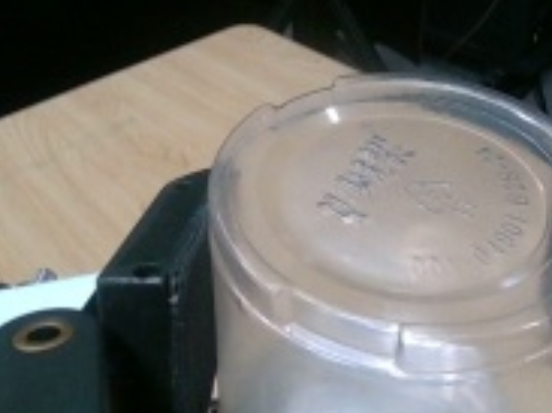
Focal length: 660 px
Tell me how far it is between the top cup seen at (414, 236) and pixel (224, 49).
58.5 cm.
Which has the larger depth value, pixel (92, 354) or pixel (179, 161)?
Pixel (179, 161).
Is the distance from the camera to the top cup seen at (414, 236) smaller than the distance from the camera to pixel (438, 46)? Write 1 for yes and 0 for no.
1
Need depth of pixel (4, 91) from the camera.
107.1 cm.
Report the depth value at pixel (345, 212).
8.1 cm.
